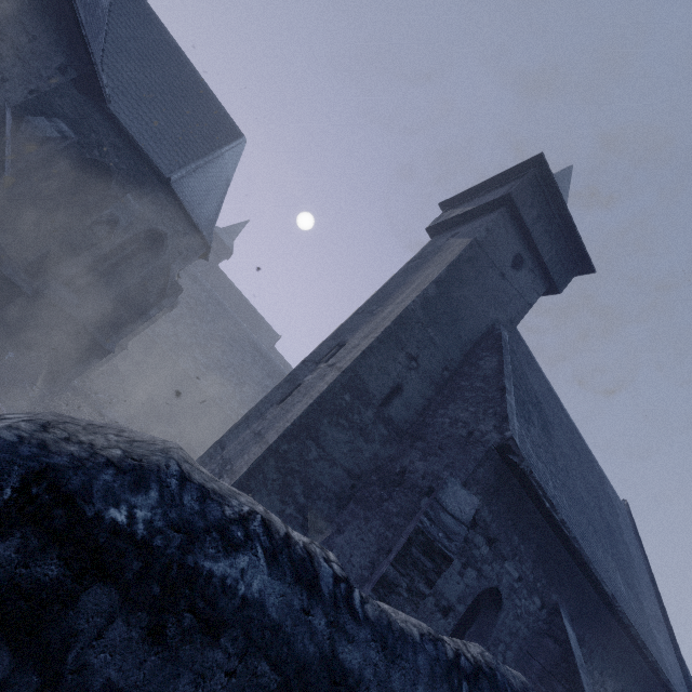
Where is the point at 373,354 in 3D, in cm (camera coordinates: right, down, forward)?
(68, 20, 849)

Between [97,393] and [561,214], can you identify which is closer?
[561,214]

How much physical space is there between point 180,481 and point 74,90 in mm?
14641

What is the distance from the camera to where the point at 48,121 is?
1005 cm

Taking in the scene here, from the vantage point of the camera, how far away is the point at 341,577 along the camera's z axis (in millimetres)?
1633

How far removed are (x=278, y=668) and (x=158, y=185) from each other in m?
13.9

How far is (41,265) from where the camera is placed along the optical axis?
31.2ft

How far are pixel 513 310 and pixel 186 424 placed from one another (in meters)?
22.8

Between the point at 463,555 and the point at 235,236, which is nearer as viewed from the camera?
the point at 463,555

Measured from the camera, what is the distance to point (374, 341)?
8500 mm

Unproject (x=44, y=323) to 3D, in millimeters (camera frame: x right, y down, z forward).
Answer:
(-9648, -710, 11086)

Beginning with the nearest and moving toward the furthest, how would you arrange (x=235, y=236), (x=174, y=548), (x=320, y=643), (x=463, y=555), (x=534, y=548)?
(x=174, y=548) < (x=320, y=643) < (x=463, y=555) < (x=534, y=548) < (x=235, y=236)

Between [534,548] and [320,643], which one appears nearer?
[320,643]

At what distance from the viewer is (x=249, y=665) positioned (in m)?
1.25

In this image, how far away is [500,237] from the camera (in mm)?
10383

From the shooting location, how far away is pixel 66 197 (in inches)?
429

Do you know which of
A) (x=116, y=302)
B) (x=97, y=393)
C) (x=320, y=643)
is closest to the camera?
(x=320, y=643)

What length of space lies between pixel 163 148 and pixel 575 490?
677 inches

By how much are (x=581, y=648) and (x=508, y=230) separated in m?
11.0

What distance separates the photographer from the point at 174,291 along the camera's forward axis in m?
13.0

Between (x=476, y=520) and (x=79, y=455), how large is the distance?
7.17m

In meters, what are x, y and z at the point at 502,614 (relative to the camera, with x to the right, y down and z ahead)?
(3.20, 5.50, 7.08)

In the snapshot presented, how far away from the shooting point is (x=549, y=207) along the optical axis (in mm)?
11062
